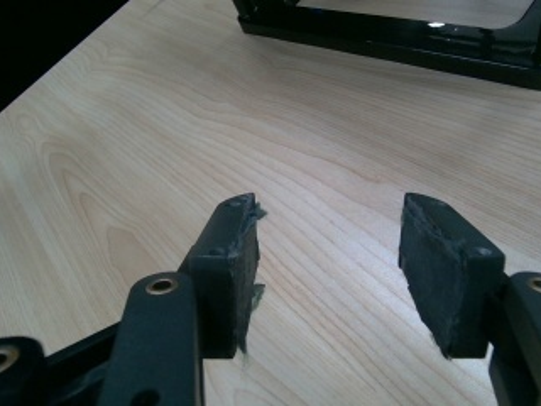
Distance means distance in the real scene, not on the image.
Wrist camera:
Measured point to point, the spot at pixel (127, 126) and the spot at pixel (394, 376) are two hundred ninety-seven millimetres apart.
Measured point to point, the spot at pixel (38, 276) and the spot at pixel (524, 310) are three hundred ten millimetres apart.
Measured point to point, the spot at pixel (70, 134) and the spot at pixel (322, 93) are two hundred sixty-one millimetres apart.
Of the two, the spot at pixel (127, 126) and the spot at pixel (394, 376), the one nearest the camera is the spot at pixel (394, 376).
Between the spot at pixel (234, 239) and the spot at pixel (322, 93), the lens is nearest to the spot at pixel (234, 239).
